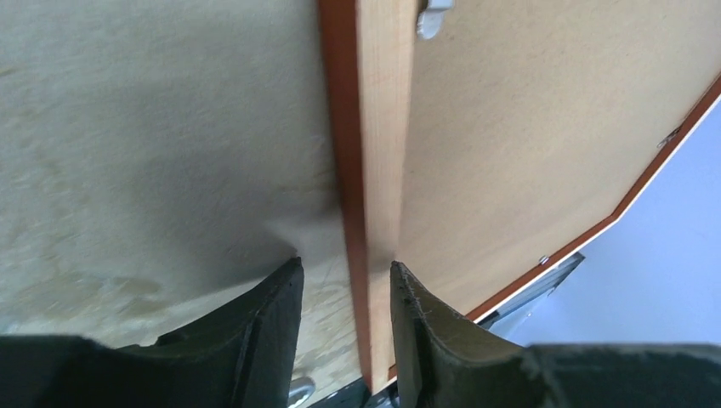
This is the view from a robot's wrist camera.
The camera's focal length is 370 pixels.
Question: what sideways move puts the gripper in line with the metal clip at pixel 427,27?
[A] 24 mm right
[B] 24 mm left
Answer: [A]

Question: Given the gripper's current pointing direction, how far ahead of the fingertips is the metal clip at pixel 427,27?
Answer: 17 mm

